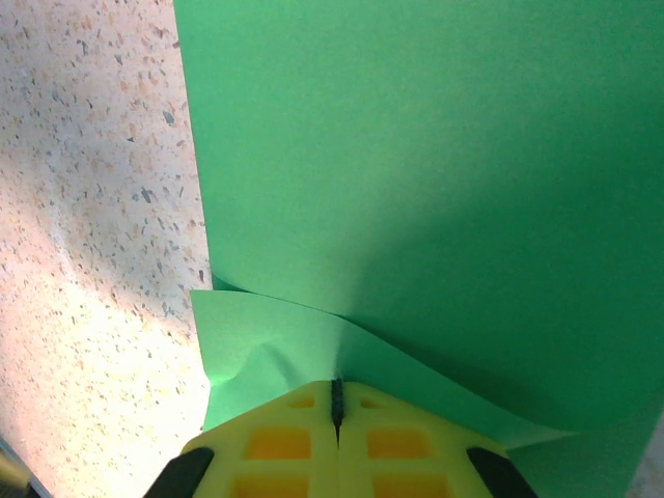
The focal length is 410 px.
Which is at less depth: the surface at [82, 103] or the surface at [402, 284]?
surface at [402, 284]

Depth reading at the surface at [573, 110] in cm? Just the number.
5.4

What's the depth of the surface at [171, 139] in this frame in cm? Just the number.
10.4

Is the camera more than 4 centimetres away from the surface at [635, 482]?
yes

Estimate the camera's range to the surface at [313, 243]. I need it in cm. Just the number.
8.6

